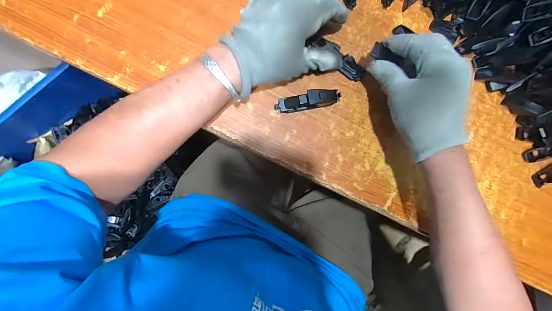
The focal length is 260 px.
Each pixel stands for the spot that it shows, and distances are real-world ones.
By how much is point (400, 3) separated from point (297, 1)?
0.181 meters

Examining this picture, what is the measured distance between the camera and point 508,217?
353mm

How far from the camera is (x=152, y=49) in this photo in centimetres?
30.2

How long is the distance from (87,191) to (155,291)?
4.29 inches

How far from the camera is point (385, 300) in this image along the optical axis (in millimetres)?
489

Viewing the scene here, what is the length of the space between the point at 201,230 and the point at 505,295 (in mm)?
346

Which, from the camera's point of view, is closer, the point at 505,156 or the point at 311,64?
the point at 311,64

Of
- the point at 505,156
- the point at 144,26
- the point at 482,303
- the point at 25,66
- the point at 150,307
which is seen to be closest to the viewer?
the point at 150,307

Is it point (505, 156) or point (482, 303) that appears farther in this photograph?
point (505, 156)

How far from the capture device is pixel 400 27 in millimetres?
340

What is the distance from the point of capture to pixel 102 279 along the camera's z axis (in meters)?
0.176

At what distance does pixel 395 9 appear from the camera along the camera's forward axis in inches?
13.52

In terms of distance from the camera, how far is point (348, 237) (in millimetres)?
467

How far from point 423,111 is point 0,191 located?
14.17 inches

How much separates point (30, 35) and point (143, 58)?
0.399 ft

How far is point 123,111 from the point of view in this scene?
0.810ft

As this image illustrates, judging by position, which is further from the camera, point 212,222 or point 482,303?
point 212,222

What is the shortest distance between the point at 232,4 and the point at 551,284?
0.582 m

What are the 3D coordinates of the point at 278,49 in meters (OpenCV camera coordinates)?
(0.002, -0.108, 0.261)

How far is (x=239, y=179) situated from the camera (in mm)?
402

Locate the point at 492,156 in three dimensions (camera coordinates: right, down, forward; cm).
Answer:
(30.0, 0.1, 35.4)

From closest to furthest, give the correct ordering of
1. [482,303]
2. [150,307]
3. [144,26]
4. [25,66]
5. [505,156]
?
[150,307], [482,303], [144,26], [505,156], [25,66]

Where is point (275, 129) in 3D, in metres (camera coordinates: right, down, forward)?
(-0.001, -0.033, 0.318)
